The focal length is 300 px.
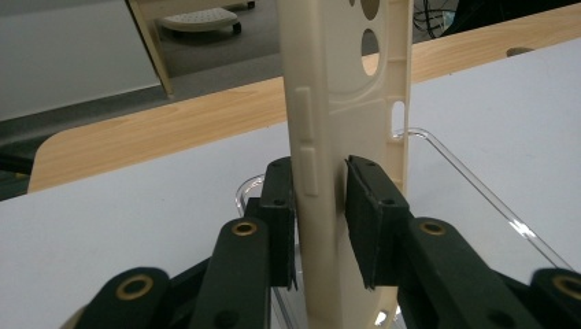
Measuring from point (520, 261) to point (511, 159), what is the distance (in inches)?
3.46

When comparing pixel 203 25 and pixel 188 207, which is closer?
pixel 188 207

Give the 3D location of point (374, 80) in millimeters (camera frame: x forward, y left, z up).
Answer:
(152, -43, 43)

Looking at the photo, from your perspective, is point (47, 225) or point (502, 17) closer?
point (47, 225)

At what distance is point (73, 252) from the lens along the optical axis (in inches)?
7.40

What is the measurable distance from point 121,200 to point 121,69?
1.153 metres

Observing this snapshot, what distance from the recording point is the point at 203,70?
1.449 meters

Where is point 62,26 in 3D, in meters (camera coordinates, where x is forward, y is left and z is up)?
(0.979, 0.759, 0.456)

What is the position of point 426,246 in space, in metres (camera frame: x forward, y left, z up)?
(0.064, -0.030, -0.018)

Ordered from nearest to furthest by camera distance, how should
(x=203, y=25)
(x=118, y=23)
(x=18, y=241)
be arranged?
(x=18, y=241) → (x=118, y=23) → (x=203, y=25)

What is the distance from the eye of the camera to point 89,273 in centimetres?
18.0

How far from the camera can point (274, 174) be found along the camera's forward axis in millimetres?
95

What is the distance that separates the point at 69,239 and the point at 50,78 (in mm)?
1203

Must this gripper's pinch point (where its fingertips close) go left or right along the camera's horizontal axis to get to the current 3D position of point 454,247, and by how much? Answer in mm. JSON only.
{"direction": "right", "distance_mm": 25}

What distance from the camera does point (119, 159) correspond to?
0.872 feet

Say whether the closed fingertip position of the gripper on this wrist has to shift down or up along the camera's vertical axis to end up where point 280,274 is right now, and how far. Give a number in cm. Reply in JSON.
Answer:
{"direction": "down", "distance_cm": 2.3}

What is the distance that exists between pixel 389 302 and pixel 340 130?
0.337ft

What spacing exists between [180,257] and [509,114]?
0.972 ft

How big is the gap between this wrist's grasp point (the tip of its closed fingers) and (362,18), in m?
0.070

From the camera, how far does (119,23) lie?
1037 millimetres

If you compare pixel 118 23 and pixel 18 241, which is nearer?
pixel 18 241

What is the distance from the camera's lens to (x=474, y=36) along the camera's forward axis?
1.313 ft

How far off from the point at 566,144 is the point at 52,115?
1531mm

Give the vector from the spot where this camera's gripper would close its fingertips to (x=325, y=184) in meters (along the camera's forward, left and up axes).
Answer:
(-0.026, 0.000, 0.001)

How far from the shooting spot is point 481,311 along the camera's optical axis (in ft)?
0.159

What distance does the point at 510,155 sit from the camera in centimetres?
23.3

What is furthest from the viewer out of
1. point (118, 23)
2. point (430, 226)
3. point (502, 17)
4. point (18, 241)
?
point (502, 17)
